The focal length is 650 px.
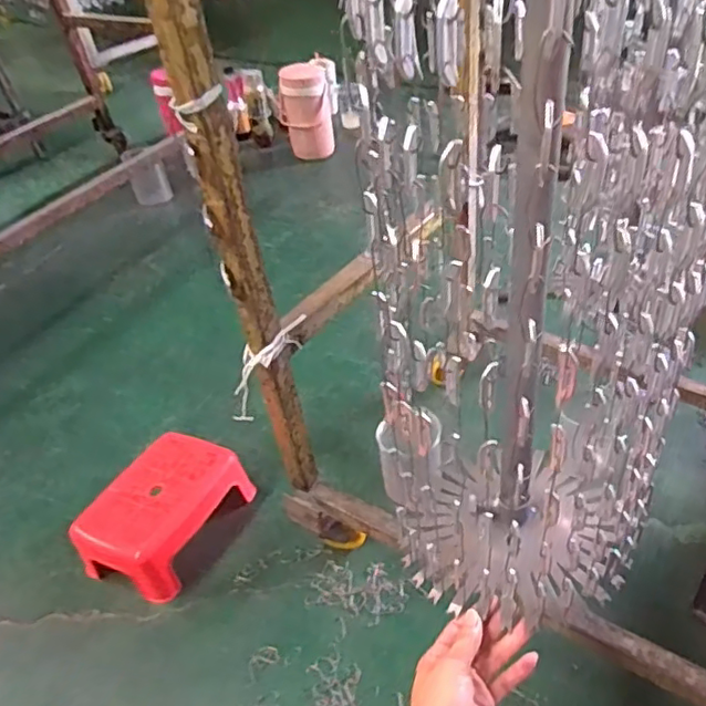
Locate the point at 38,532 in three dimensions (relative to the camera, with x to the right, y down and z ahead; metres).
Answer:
(-0.519, 0.307, 1.137)

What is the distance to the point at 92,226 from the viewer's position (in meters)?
1.957

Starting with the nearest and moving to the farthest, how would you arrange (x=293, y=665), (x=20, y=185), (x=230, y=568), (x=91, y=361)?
1. (x=293, y=665)
2. (x=230, y=568)
3. (x=91, y=361)
4. (x=20, y=185)

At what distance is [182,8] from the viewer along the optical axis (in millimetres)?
545

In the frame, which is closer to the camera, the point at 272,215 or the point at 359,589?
the point at 359,589

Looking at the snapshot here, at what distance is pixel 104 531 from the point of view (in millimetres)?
1001

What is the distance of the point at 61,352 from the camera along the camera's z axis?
1.536m

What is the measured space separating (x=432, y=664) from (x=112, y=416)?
1.021 meters

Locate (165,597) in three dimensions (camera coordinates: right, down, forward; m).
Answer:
(-0.278, 0.371, 0.991)

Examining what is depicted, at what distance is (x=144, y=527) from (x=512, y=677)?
665 millimetres

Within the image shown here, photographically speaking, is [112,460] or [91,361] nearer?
[112,460]

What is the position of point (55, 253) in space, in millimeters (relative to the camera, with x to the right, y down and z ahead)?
(-793, -257, 1908)

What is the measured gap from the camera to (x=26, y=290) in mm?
1853

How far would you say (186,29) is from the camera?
0.555 meters

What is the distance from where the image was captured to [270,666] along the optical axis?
88.3cm

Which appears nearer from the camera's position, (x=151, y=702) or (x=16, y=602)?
(x=151, y=702)

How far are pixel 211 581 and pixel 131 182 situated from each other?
1.341 metres

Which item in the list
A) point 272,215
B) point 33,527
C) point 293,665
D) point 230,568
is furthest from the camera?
point 272,215

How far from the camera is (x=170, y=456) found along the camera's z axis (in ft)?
3.555

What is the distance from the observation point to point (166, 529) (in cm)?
97.8

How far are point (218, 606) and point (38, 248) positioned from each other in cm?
126.9

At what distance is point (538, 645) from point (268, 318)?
55.9 centimetres

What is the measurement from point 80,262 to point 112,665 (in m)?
1.302
